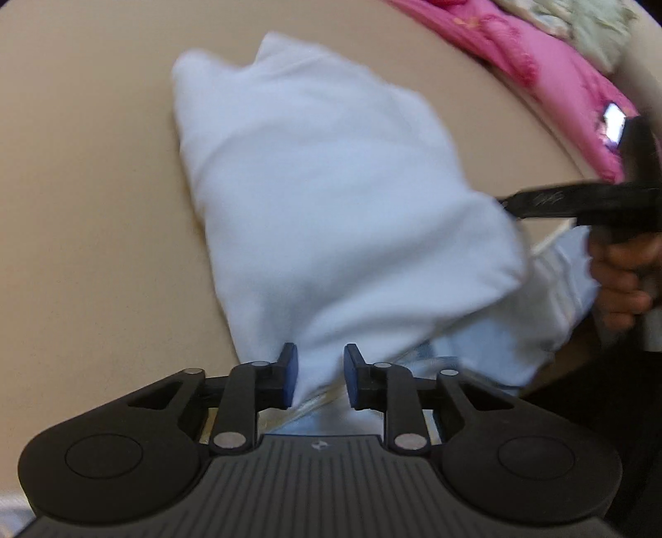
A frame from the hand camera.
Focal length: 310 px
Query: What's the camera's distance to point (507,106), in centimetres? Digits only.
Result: 56
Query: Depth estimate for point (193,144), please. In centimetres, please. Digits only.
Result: 18
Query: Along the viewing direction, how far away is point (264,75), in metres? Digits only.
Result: 0.20
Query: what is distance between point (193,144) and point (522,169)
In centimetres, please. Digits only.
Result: 48
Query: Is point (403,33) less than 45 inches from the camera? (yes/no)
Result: Yes
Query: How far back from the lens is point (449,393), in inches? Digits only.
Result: 3
